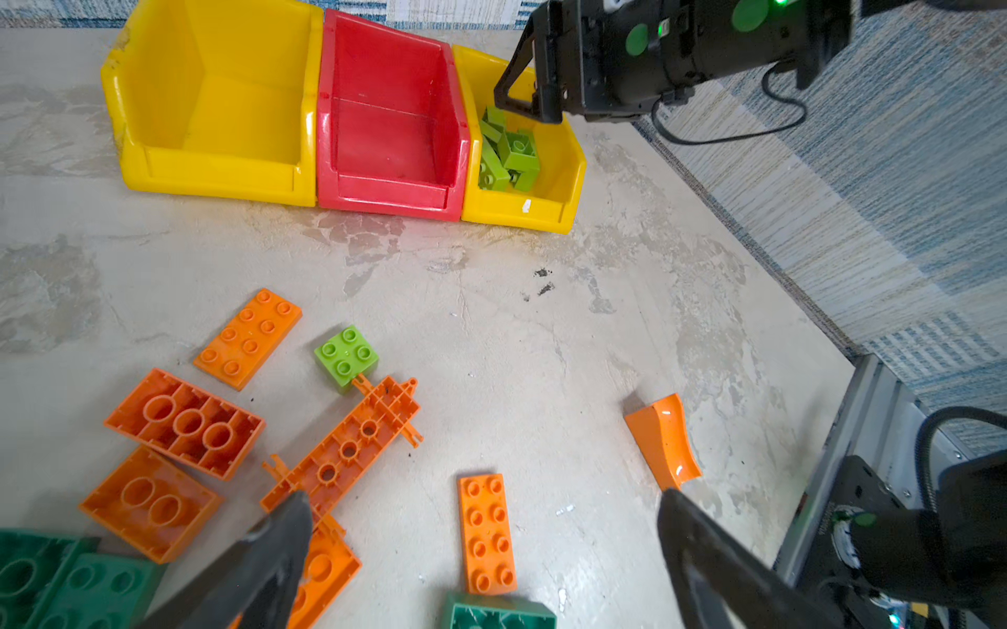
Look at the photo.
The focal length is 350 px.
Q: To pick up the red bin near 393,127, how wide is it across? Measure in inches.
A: Roughly 4.7 in.
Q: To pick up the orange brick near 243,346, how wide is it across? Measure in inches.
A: Roughly 1.4 in.
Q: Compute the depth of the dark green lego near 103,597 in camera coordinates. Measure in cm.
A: 16.2 cm.
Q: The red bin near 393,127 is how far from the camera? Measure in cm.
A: Roughly 39.3 cm from the viewpoint.
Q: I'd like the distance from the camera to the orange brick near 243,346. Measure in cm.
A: It's about 23.2 cm away.
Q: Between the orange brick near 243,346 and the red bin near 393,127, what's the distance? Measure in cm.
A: roughly 27.1 cm
